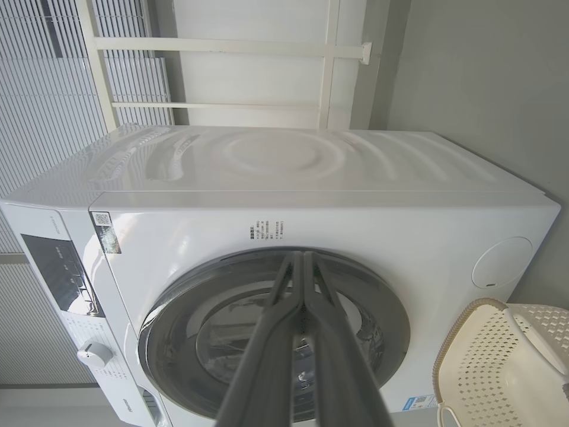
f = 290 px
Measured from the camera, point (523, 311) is 410 mm away.
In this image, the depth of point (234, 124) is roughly 1320 mm.
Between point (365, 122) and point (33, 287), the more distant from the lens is point (33, 287).
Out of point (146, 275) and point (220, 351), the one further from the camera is point (220, 351).
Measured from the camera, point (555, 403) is 436 mm away.
